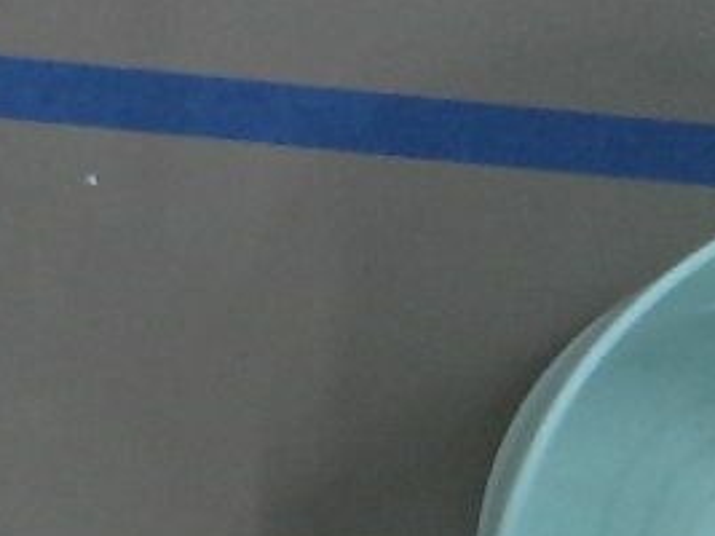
40 centimetres: is the spot at pixel x=52, y=226 farther than that from the camera? True or false?
false
38 centimetres: is the spot at pixel x=317, y=30 farther than that from the camera? True or false?
false
9 centimetres: is the spot at pixel x=100, y=384 farther than that from the camera? True or false?
true
10 centimetres: is the spot at pixel x=365, y=266 farther than that from the camera? True or false?
true
